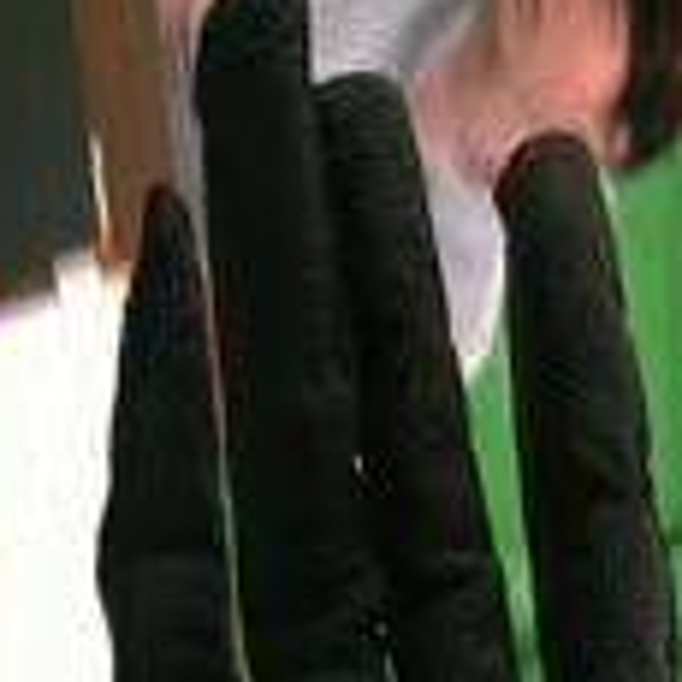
Next, the distance between the point at [97, 222] and the point at [68, 613]. In cm, please.
Answer: ~12.1 cm
Distance of the point at [643, 198] from the lens in cm?
Answer: ~125.1 cm
At what distance from the camera does the point at [68, 394] appear in cm?
Answer: ~31.5 cm
Distance from the point at [14, 263] to the point at [38, 495] in cm?
Answer: ~5.3 cm
How far is the point at [14, 263] from where the picture was taken in cm?
Answer: ~28.3 cm
